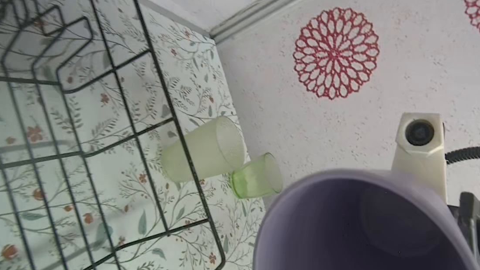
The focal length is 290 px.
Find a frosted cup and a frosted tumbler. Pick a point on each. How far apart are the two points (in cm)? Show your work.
Frosted cup: at (214, 141), depth ≈ 40.8 cm
Frosted tumbler: at (255, 181), depth ≈ 60.0 cm
Gap in the image plane ≈ 9.4 cm
Depth gap = 60.0 - 40.8 = 19.2 cm
Distance = √(gap in the image plane² + depth gap²) = √(9.4² + 19.2²) = 21.4 cm
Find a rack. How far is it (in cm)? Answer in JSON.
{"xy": [10, 50], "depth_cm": 31.2}
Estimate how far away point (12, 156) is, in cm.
28.3
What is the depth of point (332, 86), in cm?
73.8
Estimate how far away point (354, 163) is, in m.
0.73
